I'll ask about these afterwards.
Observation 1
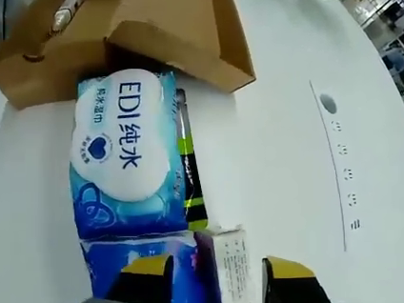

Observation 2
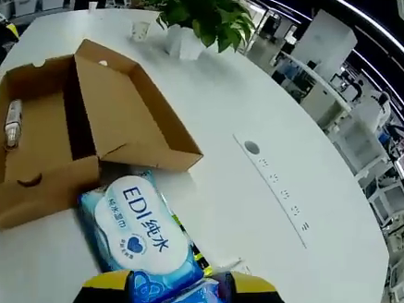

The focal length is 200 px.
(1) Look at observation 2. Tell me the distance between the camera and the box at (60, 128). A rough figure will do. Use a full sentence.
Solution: The estimated depth of the box at (60, 128) from the camera is 0.27 metres.
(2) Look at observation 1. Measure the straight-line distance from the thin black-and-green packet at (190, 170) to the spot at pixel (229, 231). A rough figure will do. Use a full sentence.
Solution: Going straight from the thin black-and-green packet at (190, 170) to the spot at pixel (229, 231) covers 0.08 metres.
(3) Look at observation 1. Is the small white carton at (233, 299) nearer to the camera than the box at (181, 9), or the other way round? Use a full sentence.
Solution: Of the box at (181, 9) and the small white carton at (233, 299), the lower depth value goes to the small white carton.
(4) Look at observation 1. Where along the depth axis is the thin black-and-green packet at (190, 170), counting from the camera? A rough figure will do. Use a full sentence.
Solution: Looking through the camera, the thin black-and-green packet at (190, 170) is about 0.20 metres away.
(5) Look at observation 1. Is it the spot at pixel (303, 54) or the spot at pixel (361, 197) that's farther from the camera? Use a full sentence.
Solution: Of the two, the spot at pixel (303, 54) and the spot at pixel (361, 197), the farther is the spot at pixel (303, 54).
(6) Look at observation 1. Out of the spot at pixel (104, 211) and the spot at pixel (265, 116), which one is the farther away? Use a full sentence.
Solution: Between the spot at pixel (265, 116) and the spot at pixel (104, 211), the one that lies farther from the camera is the spot at pixel (265, 116).
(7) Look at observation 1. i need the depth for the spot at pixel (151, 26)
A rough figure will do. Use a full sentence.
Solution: The camera's distance to the spot at pixel (151, 26) comes out to 0.13 metres.
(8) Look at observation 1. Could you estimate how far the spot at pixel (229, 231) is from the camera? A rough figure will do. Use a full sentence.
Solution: Looking through the camera, the spot at pixel (229, 231) is about 0.14 metres away.
